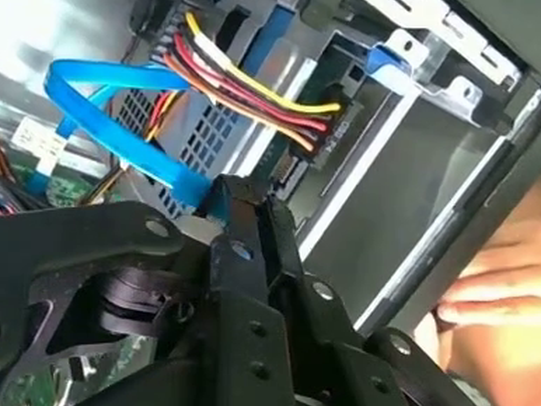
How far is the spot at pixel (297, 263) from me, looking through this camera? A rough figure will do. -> 13 cm
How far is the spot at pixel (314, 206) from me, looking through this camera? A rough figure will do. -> 21 cm
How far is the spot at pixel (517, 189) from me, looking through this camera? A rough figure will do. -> 22 cm
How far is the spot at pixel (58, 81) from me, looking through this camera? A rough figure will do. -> 16 cm
